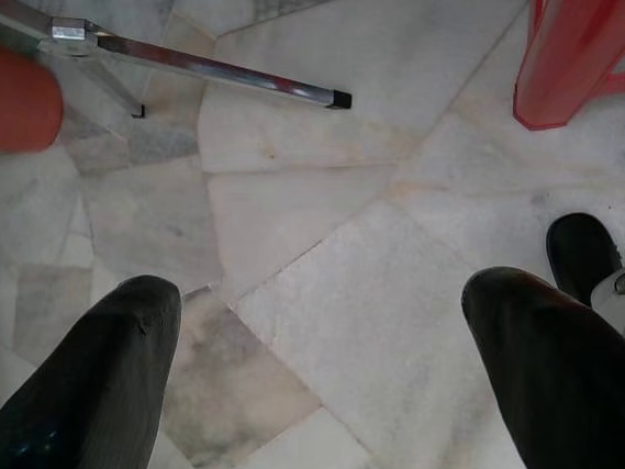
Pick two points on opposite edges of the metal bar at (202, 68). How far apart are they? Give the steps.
True size ≈ 33.9 cm
Opposite edges: (98, 42), (350, 105)
Apparent size = √((350 − 98)² + (105 − 42)²) = 260 px
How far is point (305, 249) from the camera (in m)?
0.695
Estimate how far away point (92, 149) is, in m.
0.870
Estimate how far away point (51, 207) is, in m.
0.937
